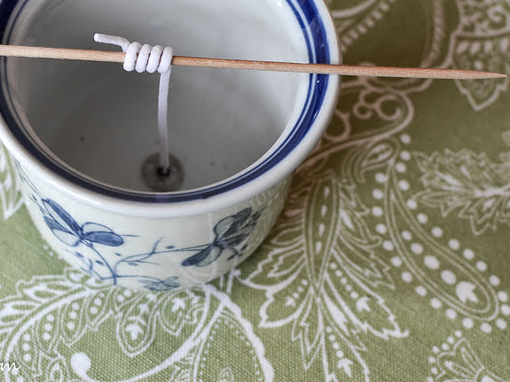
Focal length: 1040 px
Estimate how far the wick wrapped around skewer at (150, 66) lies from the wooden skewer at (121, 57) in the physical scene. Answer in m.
0.010 m

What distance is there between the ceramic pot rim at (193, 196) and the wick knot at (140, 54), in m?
0.048 m

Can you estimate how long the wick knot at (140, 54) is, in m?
0.023 m

